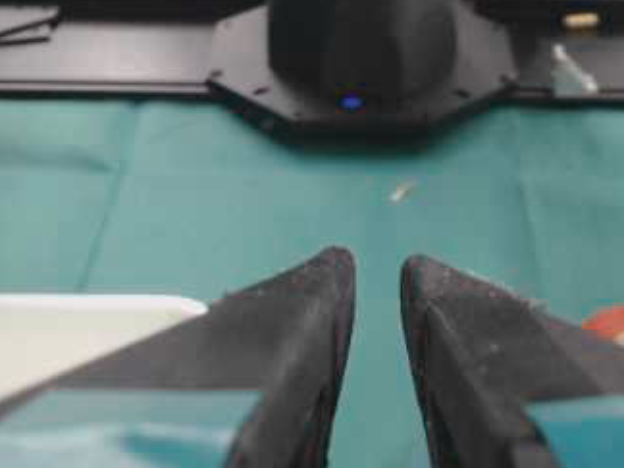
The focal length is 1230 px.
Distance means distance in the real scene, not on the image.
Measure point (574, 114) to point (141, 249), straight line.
31.1cm
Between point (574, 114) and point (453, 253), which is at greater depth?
point (574, 114)
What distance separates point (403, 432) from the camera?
55.0cm
